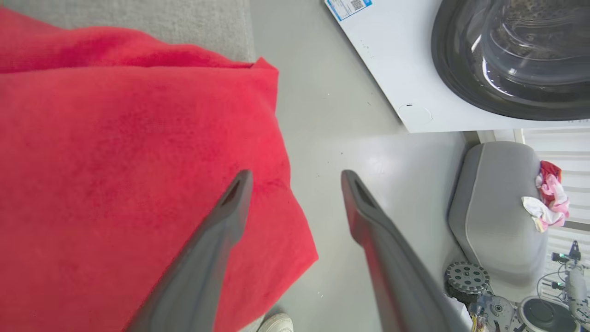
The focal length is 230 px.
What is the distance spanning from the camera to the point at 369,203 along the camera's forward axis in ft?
0.276

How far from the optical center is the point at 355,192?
8.9 centimetres

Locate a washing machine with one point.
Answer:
(392, 69)

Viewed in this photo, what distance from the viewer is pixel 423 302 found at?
0.180 ft

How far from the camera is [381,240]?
0.071 meters

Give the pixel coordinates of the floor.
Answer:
(332, 115)

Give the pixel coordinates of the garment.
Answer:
(115, 162)
